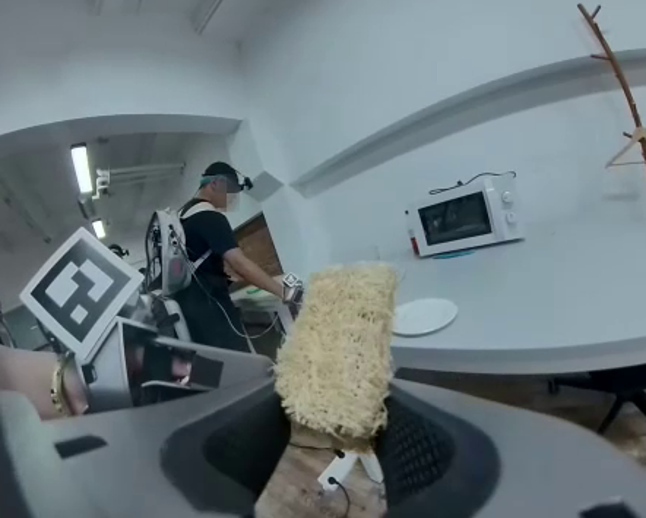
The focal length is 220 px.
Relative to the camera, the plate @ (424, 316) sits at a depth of 17 in.
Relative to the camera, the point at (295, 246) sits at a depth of 73 in.
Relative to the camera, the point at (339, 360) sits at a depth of 4 in.
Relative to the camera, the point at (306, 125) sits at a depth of 59 in.
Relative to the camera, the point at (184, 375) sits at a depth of 5 in.
